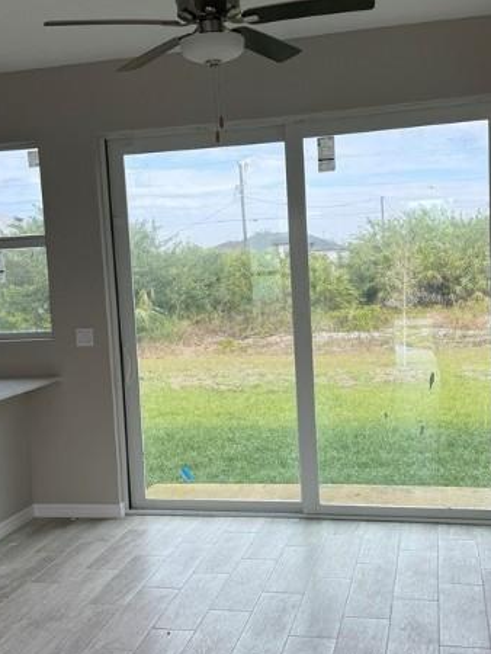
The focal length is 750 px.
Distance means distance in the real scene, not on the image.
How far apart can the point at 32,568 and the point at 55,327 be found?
148 centimetres

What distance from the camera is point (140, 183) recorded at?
4665 millimetres

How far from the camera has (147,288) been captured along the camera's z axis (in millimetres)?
4712

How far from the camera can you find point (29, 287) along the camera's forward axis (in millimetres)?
4817

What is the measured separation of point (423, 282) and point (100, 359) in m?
2.01

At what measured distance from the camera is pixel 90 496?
481 centimetres

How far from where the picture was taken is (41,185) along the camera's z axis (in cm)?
471

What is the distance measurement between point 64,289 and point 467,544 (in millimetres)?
2793

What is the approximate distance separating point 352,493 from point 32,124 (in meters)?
2.97

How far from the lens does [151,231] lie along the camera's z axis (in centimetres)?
468

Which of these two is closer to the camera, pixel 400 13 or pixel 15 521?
pixel 400 13

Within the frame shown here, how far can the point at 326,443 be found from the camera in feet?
14.6

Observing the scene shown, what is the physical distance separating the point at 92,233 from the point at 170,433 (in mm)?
1338

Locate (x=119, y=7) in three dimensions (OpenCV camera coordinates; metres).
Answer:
(-0.60, -1.52, 3.61)

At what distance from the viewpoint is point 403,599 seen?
11.0 feet

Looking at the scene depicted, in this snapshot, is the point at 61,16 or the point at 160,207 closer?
the point at 61,16

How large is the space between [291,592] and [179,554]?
808mm

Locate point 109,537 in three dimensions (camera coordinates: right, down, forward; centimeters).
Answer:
(-80, 124, 443)

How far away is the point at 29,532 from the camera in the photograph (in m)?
4.61

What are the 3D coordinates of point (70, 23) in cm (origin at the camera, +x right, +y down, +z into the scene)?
(-66, -114, 285)
